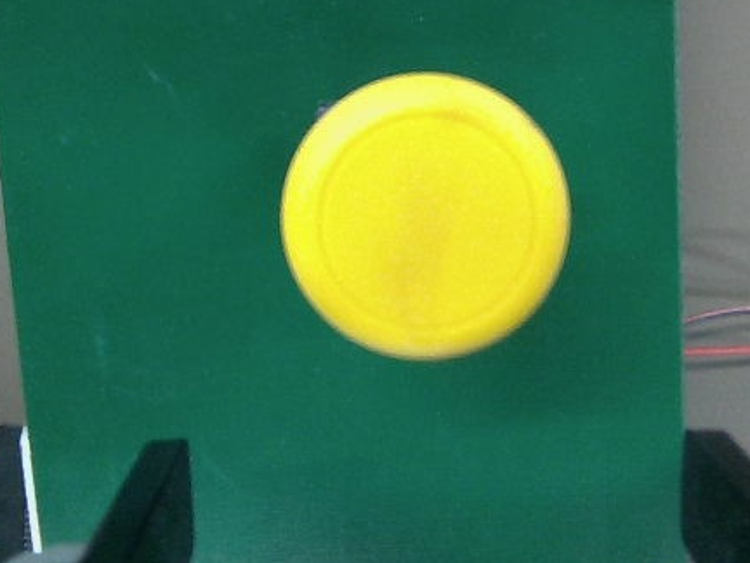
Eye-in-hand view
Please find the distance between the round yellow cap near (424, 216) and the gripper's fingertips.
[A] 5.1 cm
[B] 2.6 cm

A

